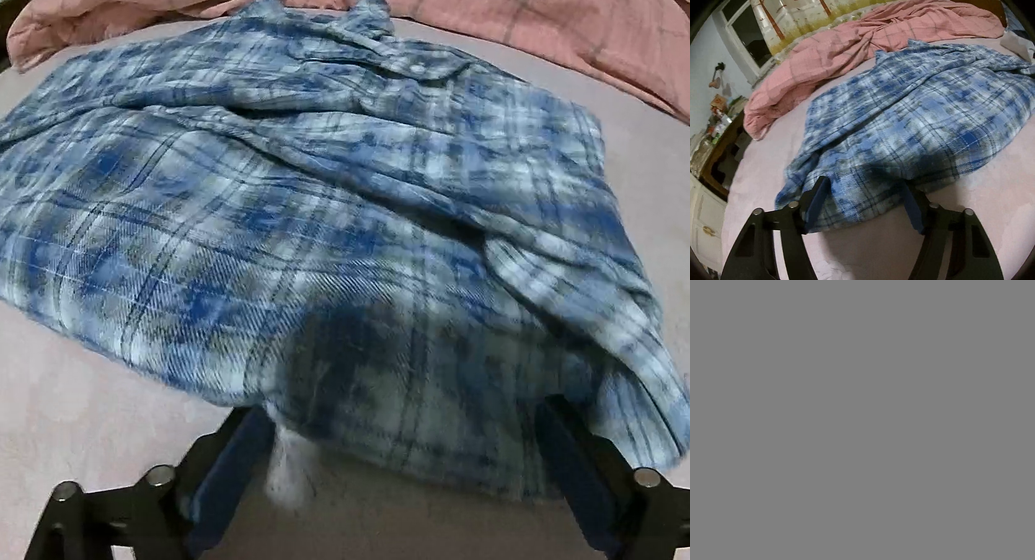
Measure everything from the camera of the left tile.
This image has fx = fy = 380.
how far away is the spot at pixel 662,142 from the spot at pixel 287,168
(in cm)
The estimated distance from the spot at pixel 662,142 to the spot at pixel 287,168 is 34.3 centimeters.
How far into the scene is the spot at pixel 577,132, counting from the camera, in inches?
The camera sees the spot at pixel 577,132 at a depth of 8.5 inches.
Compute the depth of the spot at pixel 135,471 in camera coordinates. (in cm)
The camera is separated from the spot at pixel 135,471 by 9.4 centimeters.
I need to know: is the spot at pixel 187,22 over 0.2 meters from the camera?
yes
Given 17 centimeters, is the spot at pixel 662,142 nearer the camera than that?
no
